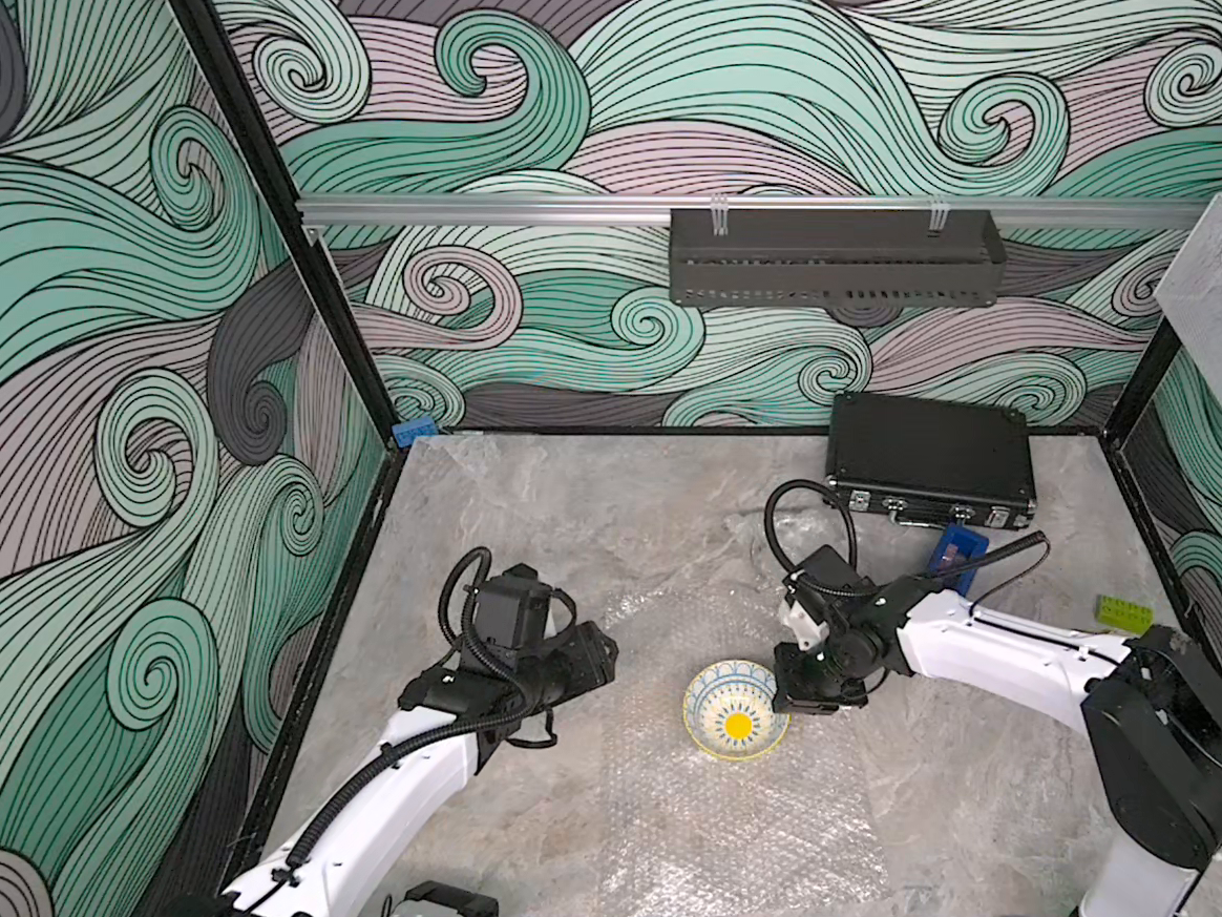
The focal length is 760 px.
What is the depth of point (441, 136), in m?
0.934
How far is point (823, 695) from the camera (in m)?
0.792
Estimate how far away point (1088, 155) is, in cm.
94.3
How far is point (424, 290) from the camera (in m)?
1.089
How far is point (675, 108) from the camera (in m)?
0.905
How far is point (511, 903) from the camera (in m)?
0.797
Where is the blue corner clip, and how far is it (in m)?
(405, 434), 1.244 m
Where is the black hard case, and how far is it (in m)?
(922, 455), 1.158 m
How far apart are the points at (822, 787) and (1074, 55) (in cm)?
87.0
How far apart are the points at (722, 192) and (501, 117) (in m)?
0.280
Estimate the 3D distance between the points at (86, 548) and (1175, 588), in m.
1.309
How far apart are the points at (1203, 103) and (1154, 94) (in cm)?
6.6
